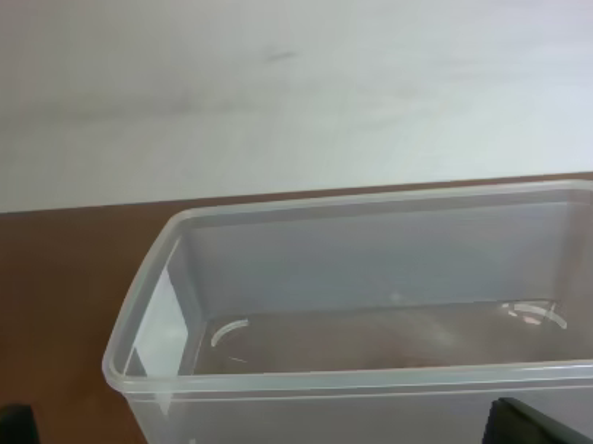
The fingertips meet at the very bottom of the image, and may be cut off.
[request] Is the container at column 337, row 320 inside 0.2 meters of the manipulator's finger tips? Return a boolean.
[reply] False
